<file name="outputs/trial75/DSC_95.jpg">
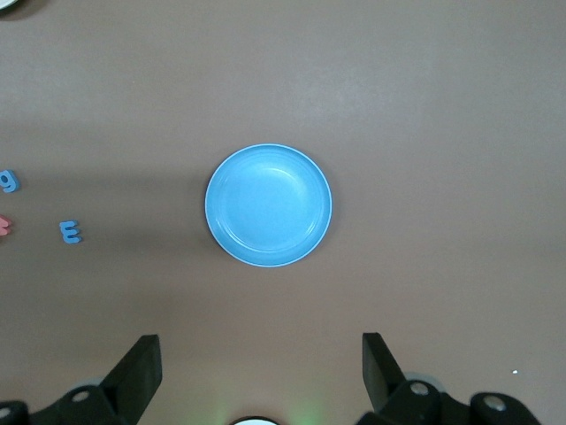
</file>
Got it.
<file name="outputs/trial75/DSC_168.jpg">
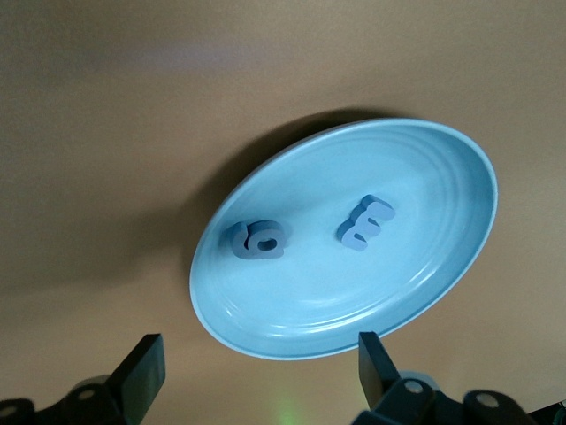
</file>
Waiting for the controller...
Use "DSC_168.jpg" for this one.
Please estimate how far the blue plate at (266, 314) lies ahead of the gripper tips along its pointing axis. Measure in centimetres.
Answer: The gripper's remaining advance to be level with the blue plate at (266, 314) is 7.8 cm.
